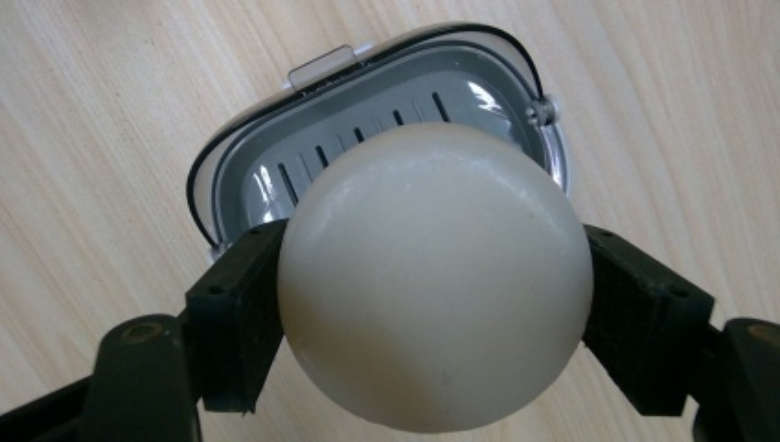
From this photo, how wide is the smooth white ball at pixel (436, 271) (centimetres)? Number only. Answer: 6.3
